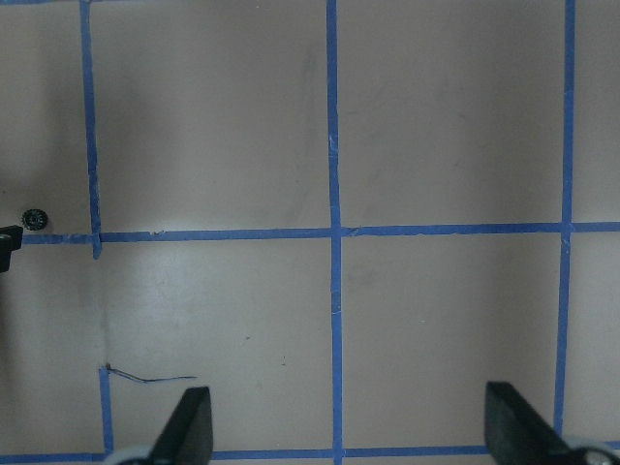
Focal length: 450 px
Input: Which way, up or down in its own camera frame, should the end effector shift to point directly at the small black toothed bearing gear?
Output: Up
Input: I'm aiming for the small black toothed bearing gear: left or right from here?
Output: Left
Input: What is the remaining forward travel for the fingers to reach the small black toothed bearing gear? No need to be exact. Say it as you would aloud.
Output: Three hundred millimetres
